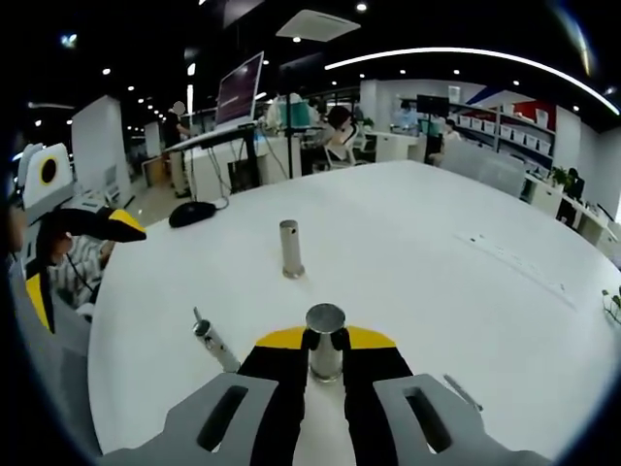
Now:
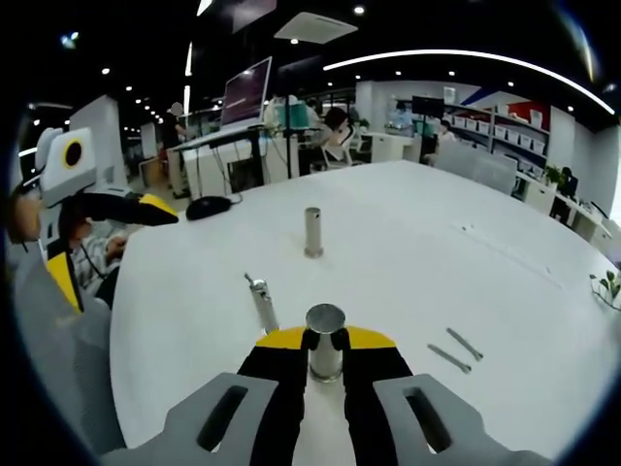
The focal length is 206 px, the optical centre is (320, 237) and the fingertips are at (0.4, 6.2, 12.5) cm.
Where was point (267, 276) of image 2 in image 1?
[245, 292]
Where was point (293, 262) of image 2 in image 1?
[272, 281]
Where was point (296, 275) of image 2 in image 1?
[274, 295]
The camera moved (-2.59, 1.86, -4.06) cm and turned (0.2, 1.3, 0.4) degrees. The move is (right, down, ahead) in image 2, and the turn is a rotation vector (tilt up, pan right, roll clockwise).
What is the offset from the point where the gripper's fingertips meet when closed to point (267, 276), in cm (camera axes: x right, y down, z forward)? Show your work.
In image 1: (245, 292)
Lens distortion: too large to triangulate
Depth ≈ 24.3 cm
Right of the camera ≈ -6.5 cm
Down from the camera ≈ 4.7 cm
Offset = (right, down, depth) - fingertips = (-6.5, 4.7, 24.3) - (0.4, 6.2, 12.5) = (-6.9, -1.5, 11.8) cm
Between the fingers? no
